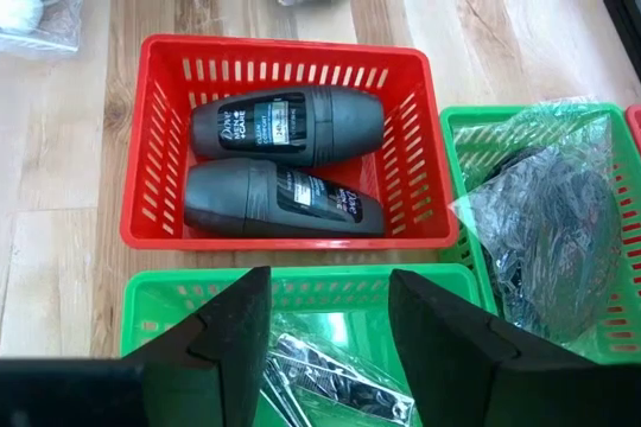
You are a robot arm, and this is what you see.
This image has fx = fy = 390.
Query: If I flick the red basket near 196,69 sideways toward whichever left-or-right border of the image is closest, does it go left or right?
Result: left
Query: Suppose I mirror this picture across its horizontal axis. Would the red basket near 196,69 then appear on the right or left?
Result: left
